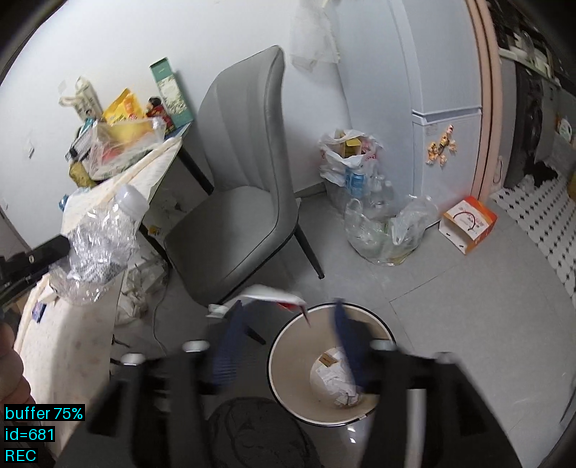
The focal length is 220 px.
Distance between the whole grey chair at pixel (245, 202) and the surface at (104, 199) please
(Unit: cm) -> 45.8 cm
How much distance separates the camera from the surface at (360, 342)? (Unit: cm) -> 8.3 cm
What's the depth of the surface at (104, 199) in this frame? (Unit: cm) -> 38.3 cm
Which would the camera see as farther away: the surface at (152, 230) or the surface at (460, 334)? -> the surface at (152, 230)
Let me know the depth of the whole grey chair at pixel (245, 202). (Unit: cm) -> 73.3 cm
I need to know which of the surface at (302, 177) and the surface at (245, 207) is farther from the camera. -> the surface at (302, 177)
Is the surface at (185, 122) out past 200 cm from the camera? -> no
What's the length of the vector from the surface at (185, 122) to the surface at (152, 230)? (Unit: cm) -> 65.7 cm
